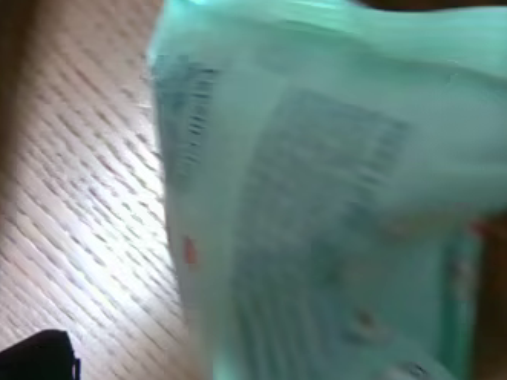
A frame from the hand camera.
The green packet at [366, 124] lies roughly 5.2 cm from the fingertips.
